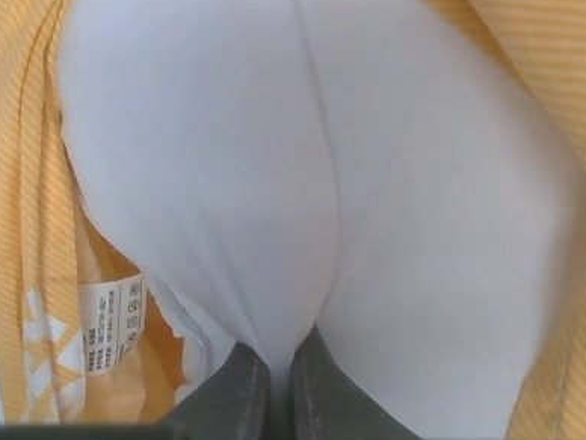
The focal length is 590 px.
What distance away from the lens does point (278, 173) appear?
0.151m

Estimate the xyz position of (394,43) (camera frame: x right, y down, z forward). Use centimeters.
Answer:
(2.8, -4.8, 16.5)

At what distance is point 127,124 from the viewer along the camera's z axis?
0.157 meters

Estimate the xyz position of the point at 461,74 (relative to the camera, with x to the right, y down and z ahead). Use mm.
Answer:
(46, -40, 165)

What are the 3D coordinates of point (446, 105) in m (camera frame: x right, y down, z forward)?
(0.042, -0.031, 0.165)

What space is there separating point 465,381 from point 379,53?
0.305 feet

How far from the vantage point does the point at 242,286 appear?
0.442 feet

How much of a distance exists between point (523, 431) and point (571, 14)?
0.104 meters

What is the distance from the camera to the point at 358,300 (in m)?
0.156

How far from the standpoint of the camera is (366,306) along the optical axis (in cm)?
15.6

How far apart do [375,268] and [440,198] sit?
0.088 ft

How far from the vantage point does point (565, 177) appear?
16.2 cm

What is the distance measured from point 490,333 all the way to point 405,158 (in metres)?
0.054

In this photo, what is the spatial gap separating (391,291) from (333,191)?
3.1cm

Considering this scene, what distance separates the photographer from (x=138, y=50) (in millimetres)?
156

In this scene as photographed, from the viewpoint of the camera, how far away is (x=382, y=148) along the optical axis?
0.534ft

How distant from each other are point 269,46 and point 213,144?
1.20 inches

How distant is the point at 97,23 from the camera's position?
157 mm
